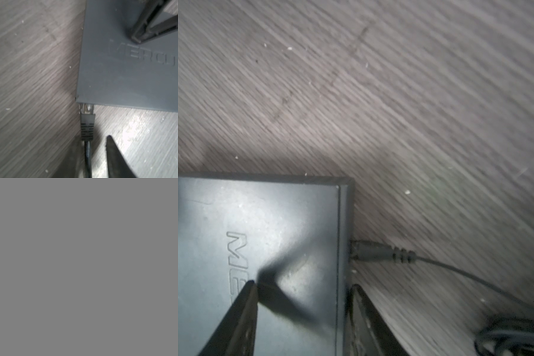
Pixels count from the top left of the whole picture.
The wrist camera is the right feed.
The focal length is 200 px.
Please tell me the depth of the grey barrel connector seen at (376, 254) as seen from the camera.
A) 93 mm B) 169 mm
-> A) 93 mm
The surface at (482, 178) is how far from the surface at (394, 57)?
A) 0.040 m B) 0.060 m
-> B) 0.060 m
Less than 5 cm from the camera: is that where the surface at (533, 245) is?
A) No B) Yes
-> A) No
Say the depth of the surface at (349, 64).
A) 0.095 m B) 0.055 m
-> A) 0.095 m
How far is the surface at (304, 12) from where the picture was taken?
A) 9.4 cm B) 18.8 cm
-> A) 9.4 cm
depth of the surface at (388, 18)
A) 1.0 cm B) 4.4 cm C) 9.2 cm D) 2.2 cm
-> C) 9.2 cm
